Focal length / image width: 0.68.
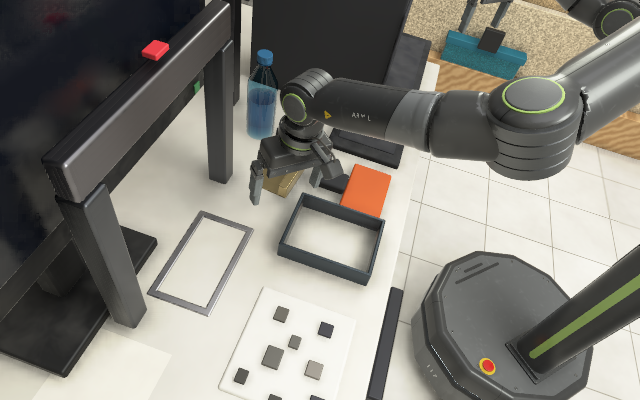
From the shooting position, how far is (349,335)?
2.467 feet

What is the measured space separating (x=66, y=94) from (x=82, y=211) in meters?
0.142

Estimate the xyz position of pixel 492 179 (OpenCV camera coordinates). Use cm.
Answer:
(84.9, -10.1, 215.7)

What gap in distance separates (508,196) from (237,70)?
5.116 ft

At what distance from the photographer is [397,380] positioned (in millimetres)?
1457

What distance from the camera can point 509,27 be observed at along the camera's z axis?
2.212m

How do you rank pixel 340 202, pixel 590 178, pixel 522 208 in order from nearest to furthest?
pixel 340 202 < pixel 522 208 < pixel 590 178

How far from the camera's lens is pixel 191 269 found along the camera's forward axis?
788mm

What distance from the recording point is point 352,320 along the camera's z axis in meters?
0.770

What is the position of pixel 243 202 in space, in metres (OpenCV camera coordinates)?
(-0.158, 0.005, 0.902)

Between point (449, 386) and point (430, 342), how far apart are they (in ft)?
0.453

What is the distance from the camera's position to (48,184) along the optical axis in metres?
0.524

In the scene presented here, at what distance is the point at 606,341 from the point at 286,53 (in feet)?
5.255

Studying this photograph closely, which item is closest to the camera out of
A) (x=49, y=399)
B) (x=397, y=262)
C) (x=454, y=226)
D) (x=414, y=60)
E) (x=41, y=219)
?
(x=41, y=219)

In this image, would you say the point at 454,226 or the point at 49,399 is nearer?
the point at 49,399

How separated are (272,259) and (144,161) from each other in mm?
358

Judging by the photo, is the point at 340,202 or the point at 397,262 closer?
the point at 340,202

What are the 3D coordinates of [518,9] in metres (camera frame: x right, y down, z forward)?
(0.970, -0.931, 2.141)

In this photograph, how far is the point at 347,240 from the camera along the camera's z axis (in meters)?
0.883

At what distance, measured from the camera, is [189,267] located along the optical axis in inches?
31.11

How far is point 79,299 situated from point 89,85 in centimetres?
35.9

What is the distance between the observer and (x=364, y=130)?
55.6cm

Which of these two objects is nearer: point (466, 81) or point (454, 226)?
point (454, 226)
